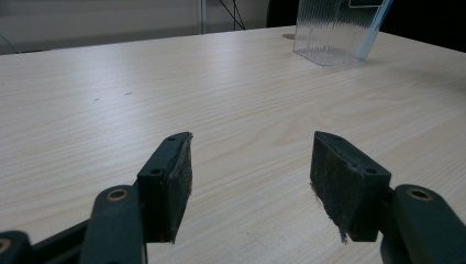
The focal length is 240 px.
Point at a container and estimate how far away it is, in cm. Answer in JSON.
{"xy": [334, 29], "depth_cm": 33.3}
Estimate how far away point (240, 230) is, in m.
0.142
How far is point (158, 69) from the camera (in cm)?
32.5
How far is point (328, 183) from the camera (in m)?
0.088
